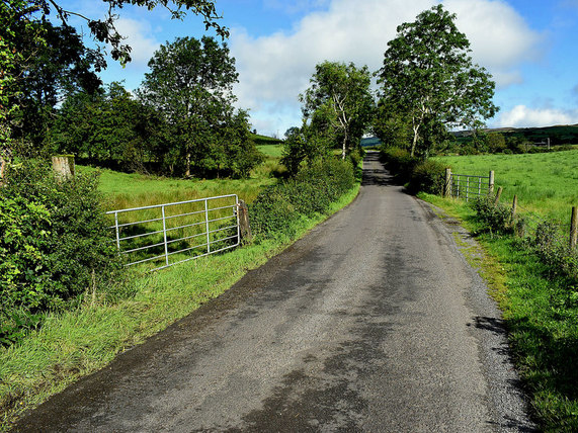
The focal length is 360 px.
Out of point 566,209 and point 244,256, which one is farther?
point 566,209

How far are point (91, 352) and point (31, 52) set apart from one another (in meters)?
6.75

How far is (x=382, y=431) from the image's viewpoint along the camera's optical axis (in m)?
3.25

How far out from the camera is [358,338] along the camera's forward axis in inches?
201

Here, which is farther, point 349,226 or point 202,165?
point 202,165

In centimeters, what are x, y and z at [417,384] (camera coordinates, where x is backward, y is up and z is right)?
(-398, -186, 142)

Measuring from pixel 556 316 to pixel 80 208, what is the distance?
7.49m

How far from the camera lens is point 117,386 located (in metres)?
4.03

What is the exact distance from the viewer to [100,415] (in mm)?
3561

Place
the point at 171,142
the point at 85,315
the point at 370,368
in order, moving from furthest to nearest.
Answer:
the point at 171,142 → the point at 85,315 → the point at 370,368

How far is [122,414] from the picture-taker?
3572 millimetres

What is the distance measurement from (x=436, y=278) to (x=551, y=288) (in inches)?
79.8

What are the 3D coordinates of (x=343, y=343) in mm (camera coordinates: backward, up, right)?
(-4964, -1740, 752)

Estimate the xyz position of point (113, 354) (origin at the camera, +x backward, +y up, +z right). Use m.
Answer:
(-4.69, -1.76, -2.23)

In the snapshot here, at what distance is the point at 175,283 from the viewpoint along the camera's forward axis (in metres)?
7.32

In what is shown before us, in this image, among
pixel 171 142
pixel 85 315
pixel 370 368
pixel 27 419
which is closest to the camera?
pixel 27 419

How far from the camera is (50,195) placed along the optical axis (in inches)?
203

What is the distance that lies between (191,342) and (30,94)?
23.7 feet

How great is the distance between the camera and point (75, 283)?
215 inches

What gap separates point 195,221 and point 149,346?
10781mm

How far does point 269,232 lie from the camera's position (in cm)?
1158

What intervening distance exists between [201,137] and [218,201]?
22.1 metres

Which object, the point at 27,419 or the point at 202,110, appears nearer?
the point at 27,419
